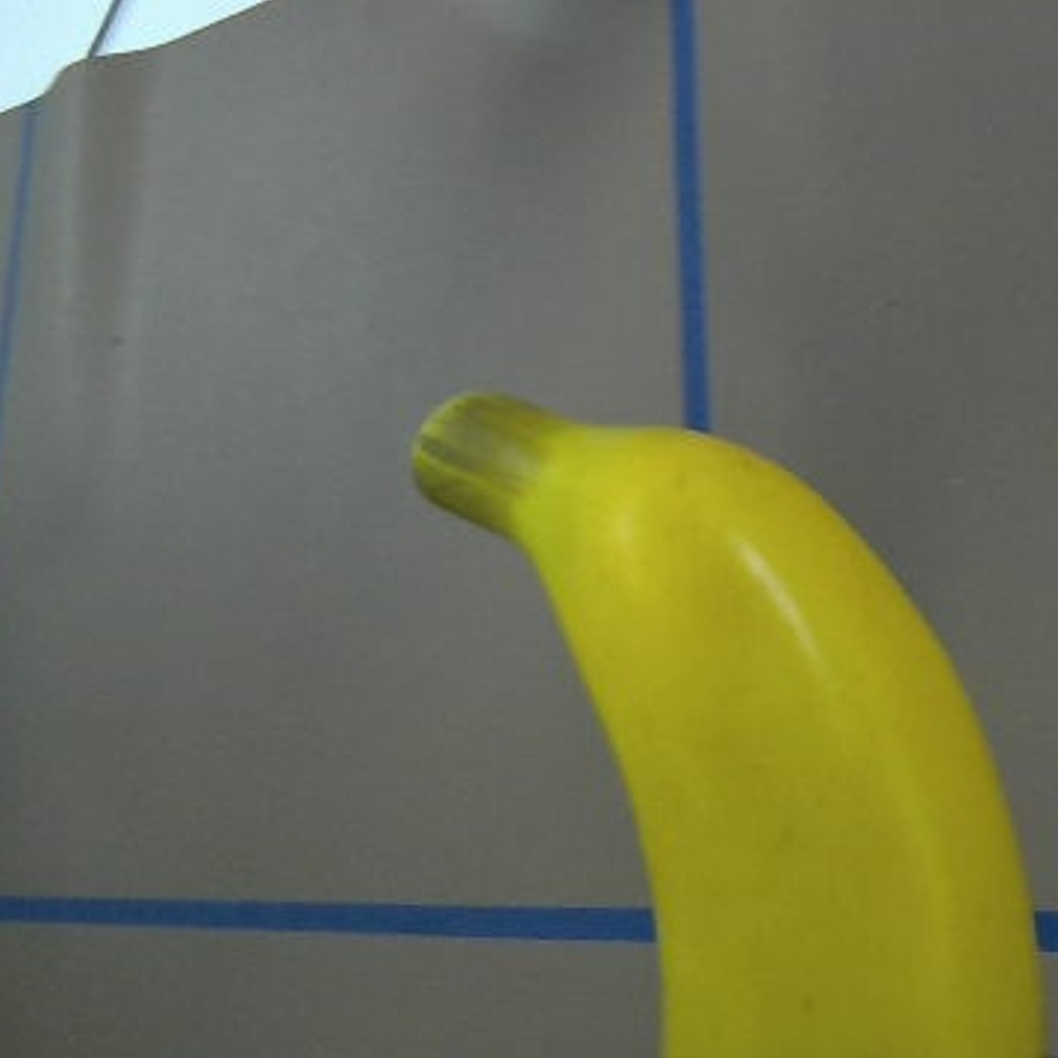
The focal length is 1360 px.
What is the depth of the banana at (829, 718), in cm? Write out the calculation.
Actual span ≈ 3.7 cm
Edges: (631, 797), (954, 669)
Span in the image = sqrt((954 - 631)^2 + (797 - 669)^2) = 347 px
Depth = focal length * actual span / span in the image = 1360 * 3.7 / 347 = 14.5 cm
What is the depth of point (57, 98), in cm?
74.1
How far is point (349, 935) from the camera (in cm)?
48.7
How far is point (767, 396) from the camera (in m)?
0.45
